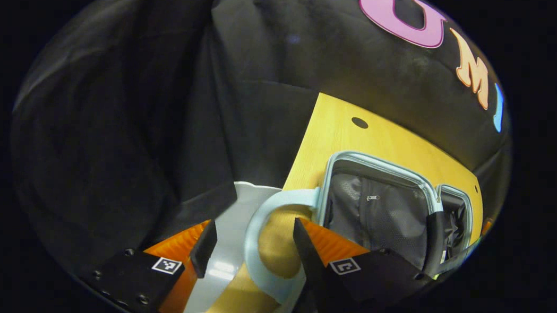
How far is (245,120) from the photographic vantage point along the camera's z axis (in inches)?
24.83

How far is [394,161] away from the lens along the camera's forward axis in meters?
0.367

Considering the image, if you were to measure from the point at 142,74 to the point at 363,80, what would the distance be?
2.051ft

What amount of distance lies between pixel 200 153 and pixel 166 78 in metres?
0.331

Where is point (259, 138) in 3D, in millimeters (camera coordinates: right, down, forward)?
(-78, -86, 696)

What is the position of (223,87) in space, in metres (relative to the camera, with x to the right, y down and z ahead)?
(-0.181, -0.266, 0.509)

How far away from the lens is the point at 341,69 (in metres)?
0.445

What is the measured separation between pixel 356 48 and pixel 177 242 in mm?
596

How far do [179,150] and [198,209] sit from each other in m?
0.357

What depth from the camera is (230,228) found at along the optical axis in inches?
31.35

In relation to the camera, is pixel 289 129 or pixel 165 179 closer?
pixel 165 179

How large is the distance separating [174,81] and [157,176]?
33.1 cm

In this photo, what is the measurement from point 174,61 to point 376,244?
1.978 feet

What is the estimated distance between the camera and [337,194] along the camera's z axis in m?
0.234

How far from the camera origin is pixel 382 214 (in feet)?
0.711

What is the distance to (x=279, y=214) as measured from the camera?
0.209 m

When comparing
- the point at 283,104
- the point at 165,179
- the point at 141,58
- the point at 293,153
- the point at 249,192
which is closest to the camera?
the point at 141,58

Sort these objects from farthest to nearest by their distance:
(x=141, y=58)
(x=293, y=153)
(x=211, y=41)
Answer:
(x=293, y=153)
(x=211, y=41)
(x=141, y=58)

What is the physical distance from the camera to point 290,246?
180mm

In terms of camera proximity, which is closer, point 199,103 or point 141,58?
point 141,58

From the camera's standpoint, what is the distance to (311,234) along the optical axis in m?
0.110

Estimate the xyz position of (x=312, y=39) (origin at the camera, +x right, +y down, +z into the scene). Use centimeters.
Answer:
(11.6, -39.2, 38.7)

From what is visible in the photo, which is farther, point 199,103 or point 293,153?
point 293,153
